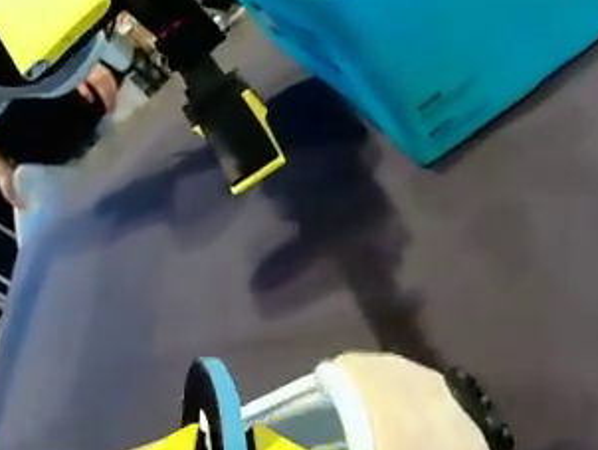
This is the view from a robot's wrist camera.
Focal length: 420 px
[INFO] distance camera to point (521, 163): 0.242 meters
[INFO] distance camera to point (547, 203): 0.217 meters
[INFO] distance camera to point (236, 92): 0.154 meters
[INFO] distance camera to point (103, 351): 0.356 meters
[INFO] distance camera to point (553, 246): 0.201 meters
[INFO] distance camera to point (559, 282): 0.188 meters
